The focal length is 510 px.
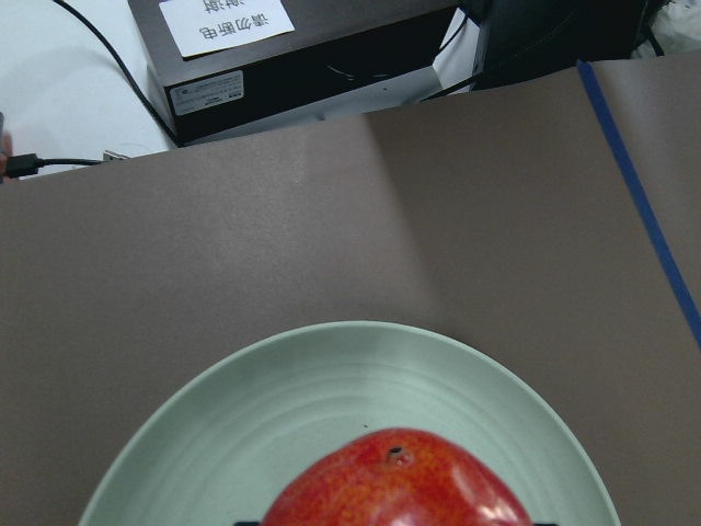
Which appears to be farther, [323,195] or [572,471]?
[323,195]

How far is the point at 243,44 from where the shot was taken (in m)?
0.367

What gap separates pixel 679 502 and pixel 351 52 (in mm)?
366

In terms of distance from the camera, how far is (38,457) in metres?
0.223

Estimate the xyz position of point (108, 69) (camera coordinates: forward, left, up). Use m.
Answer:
(0.412, 0.198, 0.157)

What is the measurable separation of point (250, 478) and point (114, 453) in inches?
2.46

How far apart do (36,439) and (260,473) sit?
101 millimetres

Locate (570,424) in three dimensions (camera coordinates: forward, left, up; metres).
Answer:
(0.262, -0.114, -0.085)

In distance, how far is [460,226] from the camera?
29.0cm

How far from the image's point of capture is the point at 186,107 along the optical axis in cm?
37.2

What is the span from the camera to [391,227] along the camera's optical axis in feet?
0.929

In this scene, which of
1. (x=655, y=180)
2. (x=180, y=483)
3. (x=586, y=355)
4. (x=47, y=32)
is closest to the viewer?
(x=180, y=483)

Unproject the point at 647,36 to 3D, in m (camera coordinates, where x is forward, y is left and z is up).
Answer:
(0.494, -0.292, 0.220)

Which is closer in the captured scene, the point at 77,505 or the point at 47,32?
the point at 77,505

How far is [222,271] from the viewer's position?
10.27 inches

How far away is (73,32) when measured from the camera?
417 mm

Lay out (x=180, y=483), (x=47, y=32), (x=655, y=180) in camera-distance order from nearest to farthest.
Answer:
(x=180, y=483) → (x=655, y=180) → (x=47, y=32)

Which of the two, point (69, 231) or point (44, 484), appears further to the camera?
point (69, 231)

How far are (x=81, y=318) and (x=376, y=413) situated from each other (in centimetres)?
15.0

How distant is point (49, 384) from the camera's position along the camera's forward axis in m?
0.233

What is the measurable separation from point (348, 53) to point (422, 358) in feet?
0.884

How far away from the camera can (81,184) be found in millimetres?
265

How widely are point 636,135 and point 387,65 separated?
0.686 ft
